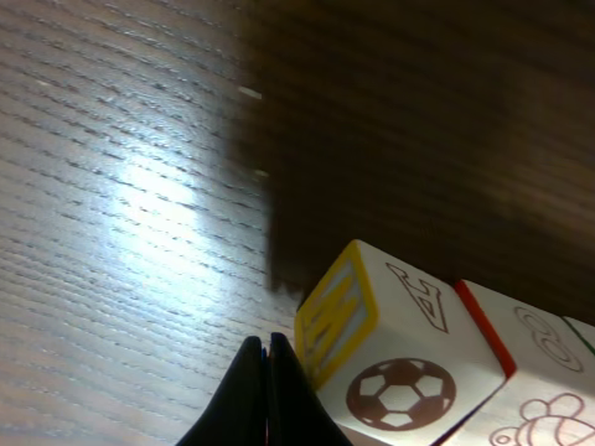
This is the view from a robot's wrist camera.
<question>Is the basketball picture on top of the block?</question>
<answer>No, it's a football (soccer ball).</answer>
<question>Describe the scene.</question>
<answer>A close-up view shows a dark wooden surface with a bright patch of reflected light on the left and a broad shadow on the right. At the lower right, a row of white blocks with coloured sides carries printed letters, numbers and pictures. The dark tips of a gripper reach in from the bottom edge.</answer>
<question>distance camera the surface at (144,304)
[mm]</question>
<answer>107mm</answer>
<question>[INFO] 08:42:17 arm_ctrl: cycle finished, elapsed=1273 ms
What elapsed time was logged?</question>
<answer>1273 ms</answer>
<question>What's the distance to the football block at (392,364) from the camera position? [mm]</question>
<answer>79mm</answer>
<question>Work out how far the surface at (439,193) is from the camera's viewpoint. [mm]</question>
<answer>95mm</answer>
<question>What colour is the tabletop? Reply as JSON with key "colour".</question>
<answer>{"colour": "brown"}</answer>
